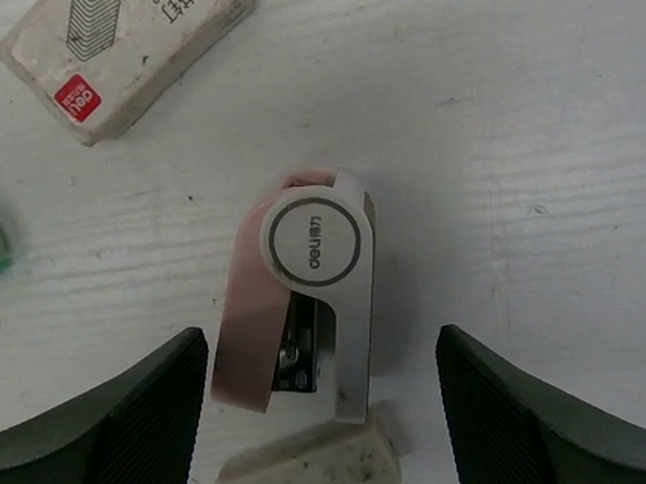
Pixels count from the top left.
Q: Need to know if the spot at pixel <561, 88> is further from the camera than the speckled beige eraser at <313, 469>.
A: No.
Q: How far does the pink-and-white stapler at <302, 303> lie from the point of view of this shot, in centimetres? Reply in plain English.
A: Looks like 14.5 cm.
Q: Guess how far the white staple box at <124, 15> is from the lens. I need it in centimetres. Reply in plain English.
A: Close to 13.1 cm.
